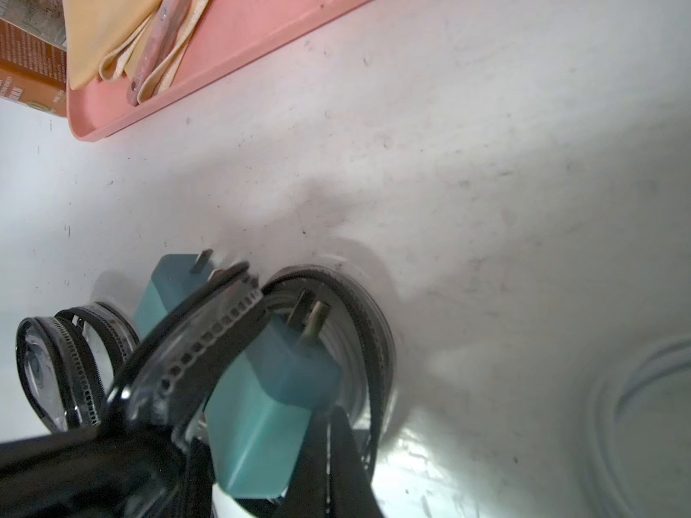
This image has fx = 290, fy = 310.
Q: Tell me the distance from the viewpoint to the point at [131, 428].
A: 2.6 inches.
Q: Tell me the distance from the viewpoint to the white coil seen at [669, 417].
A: 3.2 inches.
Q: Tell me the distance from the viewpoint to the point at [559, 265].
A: 3.6 inches.
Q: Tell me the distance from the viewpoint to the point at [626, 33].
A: 3.3 inches.
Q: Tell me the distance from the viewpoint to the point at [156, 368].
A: 2.6 inches.
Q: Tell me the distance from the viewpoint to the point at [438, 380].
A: 4.2 inches.
